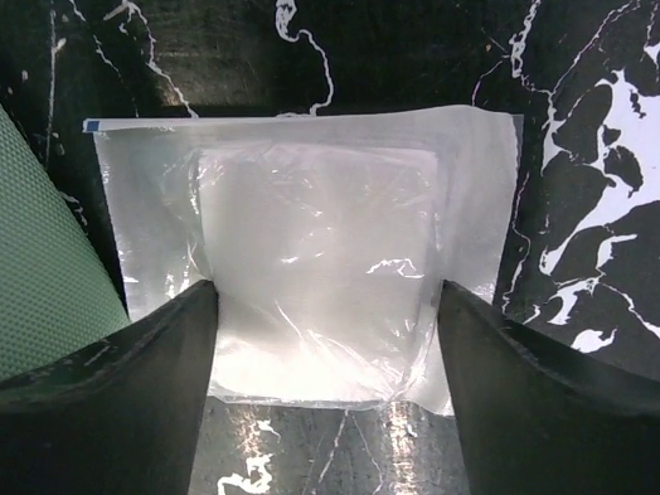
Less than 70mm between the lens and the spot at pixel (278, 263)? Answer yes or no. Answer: no
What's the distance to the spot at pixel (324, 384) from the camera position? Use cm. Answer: 16.1
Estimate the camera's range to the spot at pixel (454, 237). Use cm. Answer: 13.8
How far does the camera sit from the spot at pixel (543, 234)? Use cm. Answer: 14.2
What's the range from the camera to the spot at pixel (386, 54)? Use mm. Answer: 122
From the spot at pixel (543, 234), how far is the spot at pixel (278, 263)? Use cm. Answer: 7.7
